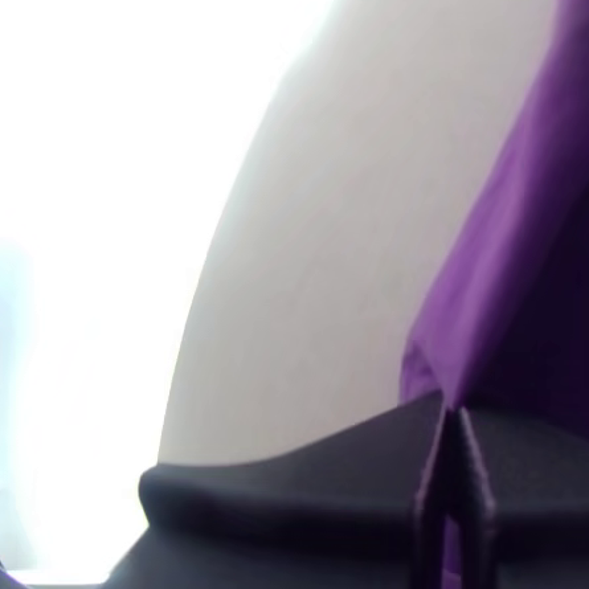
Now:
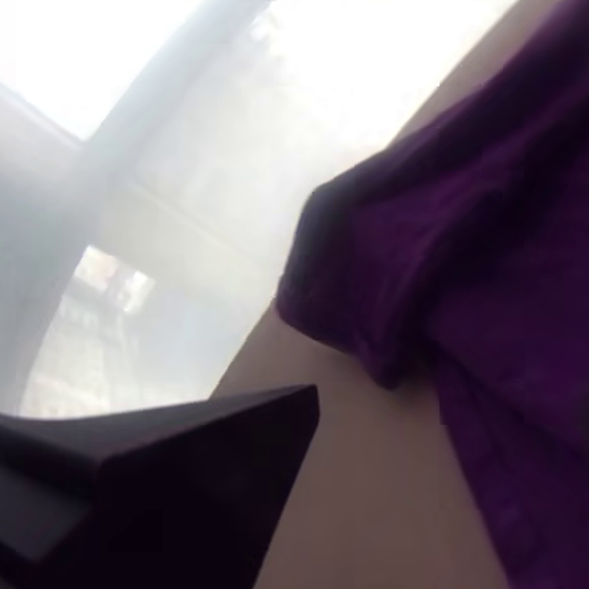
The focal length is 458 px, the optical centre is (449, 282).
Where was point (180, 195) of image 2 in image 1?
[103, 193]
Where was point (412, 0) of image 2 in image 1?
out of view
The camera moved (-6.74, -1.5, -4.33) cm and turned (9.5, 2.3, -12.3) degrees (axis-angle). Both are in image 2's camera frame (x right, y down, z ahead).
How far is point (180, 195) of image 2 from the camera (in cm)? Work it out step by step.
In image 1: (103, 193)
Lens distortion: too large to triangulate
Depth ≈ 40.0 cm
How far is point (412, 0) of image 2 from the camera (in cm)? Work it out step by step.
In image 1: out of view, so can't triangulate
Depth ≈ 44.6 cm
